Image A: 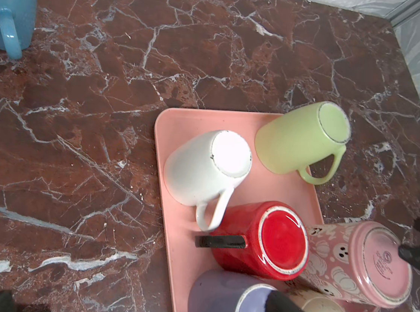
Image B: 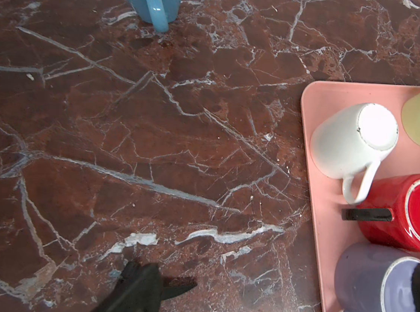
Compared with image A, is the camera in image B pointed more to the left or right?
Left
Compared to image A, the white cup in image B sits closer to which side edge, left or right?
Right
